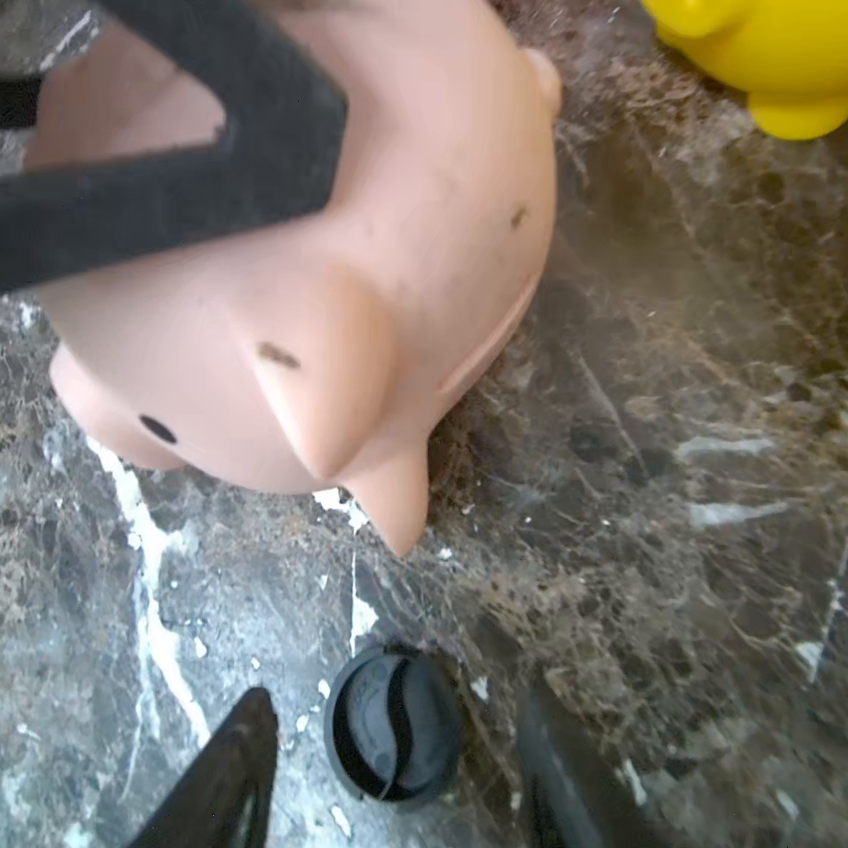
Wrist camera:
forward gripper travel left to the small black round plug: 2.2 centimetres.
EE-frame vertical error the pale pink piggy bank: 7.2 centimetres up.
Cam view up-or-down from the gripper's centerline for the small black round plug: Down.
